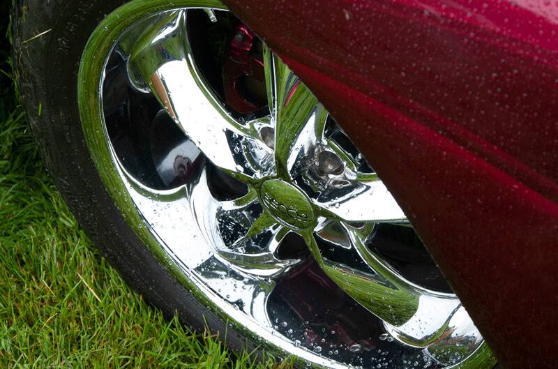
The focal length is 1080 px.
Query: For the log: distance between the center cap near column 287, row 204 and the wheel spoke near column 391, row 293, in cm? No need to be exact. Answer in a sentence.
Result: The wheel spoke near column 391, row 293 lies at a distance from the center cap near column 287, row 204 of about 15 cm.
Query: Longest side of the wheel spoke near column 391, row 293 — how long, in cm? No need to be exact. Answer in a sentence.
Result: The object referred to as the wheel spoke near column 391, row 293 is roughly 21 cm long.
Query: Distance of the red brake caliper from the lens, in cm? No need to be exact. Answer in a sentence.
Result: Seen from the camera, the red brake caliper lies at a depth of 117 cm.
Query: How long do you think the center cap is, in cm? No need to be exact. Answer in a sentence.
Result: Judging from the image, the center cap is about 6 cm long.
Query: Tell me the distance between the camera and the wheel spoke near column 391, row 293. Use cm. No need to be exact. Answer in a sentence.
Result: In camera coordinates, the wheel spoke near column 391, row 293 has a depth of 111 cm.
